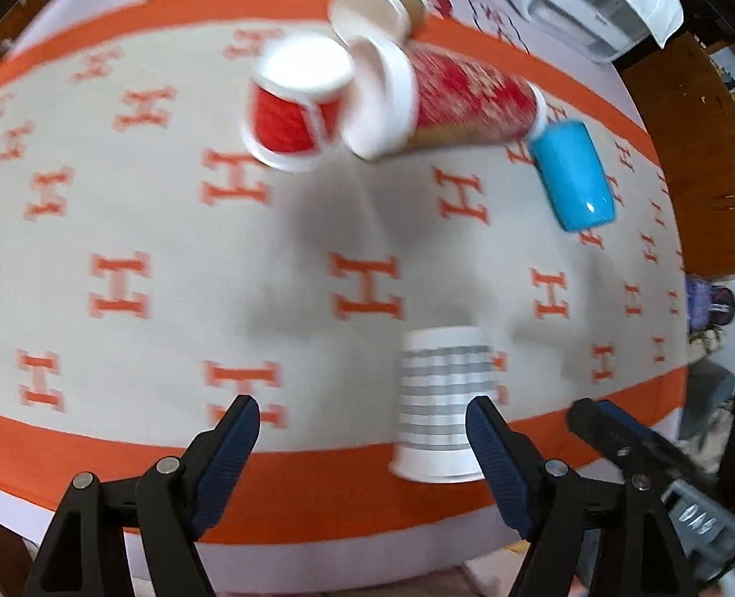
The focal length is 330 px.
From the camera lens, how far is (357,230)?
0.716ft

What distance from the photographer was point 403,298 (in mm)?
221

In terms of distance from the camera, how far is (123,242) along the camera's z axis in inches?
6.79

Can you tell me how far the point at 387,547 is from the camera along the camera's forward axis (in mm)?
196

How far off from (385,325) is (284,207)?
10.4cm

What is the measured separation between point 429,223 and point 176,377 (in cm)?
20.4

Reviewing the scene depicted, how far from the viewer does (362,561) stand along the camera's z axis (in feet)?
0.622

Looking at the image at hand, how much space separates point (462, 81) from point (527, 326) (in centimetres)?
19.6

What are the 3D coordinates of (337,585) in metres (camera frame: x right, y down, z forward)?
(-0.022, 0.225, 0.181)

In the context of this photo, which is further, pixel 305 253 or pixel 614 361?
pixel 614 361

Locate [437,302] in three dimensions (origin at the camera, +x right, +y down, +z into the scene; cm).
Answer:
(5.0, 0.3, 22.8)

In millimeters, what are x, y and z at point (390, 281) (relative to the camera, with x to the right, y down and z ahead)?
(16, -12, 220)

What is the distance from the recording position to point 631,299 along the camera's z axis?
306 millimetres

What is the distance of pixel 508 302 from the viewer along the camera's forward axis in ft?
0.808

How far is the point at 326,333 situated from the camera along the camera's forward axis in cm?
20.4

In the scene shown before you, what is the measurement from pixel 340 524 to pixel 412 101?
0.917ft

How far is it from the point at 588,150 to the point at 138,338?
391 mm

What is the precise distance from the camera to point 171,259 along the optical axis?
0.182m

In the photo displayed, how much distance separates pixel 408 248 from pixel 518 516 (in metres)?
0.188

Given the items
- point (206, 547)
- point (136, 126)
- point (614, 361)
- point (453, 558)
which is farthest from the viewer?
point (614, 361)

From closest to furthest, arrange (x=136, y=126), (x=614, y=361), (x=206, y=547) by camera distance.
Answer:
(x=206, y=547) → (x=136, y=126) → (x=614, y=361)

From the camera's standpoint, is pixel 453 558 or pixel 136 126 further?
pixel 453 558
